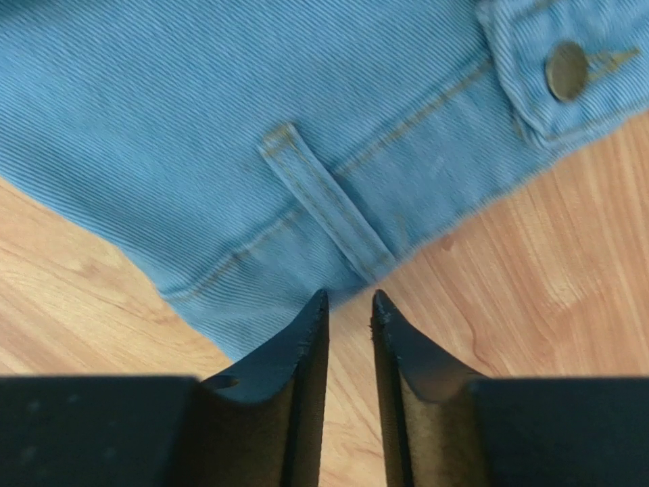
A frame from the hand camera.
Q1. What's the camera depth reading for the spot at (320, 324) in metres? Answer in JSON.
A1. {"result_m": 0.114}

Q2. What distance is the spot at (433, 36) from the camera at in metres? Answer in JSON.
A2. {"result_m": 0.129}

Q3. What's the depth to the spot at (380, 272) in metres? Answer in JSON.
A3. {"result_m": 0.153}

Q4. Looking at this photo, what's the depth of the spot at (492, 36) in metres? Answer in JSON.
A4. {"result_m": 0.129}

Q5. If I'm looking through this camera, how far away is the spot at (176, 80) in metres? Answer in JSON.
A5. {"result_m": 0.122}

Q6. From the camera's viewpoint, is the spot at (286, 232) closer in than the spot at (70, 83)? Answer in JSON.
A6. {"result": false}

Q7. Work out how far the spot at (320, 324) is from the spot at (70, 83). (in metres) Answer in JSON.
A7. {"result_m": 0.090}

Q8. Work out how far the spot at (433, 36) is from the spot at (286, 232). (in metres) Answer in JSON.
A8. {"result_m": 0.075}

